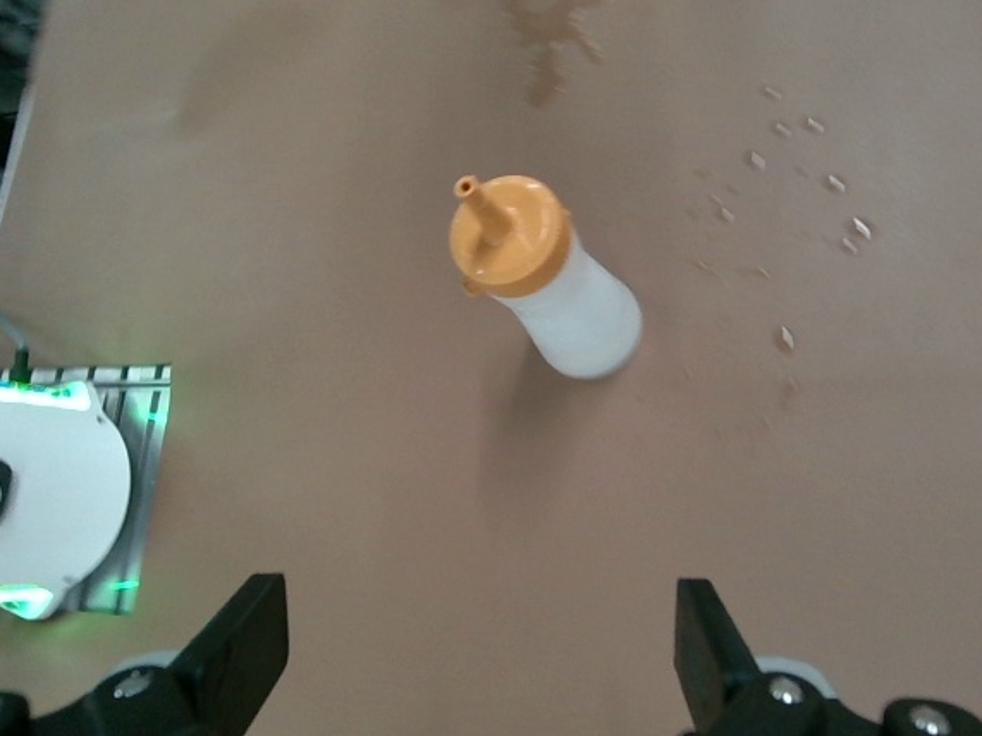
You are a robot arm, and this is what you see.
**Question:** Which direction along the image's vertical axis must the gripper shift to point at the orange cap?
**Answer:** up

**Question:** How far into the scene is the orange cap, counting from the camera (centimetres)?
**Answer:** 30 cm

